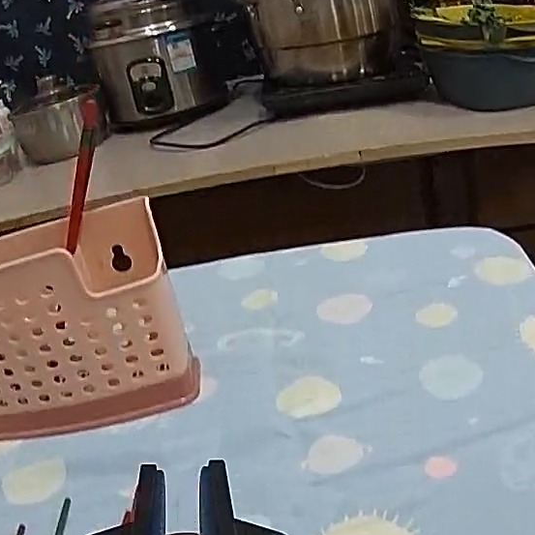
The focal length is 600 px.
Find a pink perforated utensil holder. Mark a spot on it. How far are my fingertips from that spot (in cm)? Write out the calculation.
Where the fingertips would meet: at (188, 502), depth ≈ 12.9 cm
Pink perforated utensil holder: at (52, 339), depth ≈ 41.9 cm
Ahead = object depth - fingertip depth = 41.9 - 12.9 = 29.0 cm
Right of the fingertips ≈ -9.3 cm
Down from the fingertips ≈ -3.5 cm
Straight-line distance = √(ahead² + right² + down²) = √(29.0² + (-9.3)² + (-3.5)²) = 30.7 cm
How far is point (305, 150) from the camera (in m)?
0.78
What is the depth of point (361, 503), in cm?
32.6
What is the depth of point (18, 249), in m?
0.45
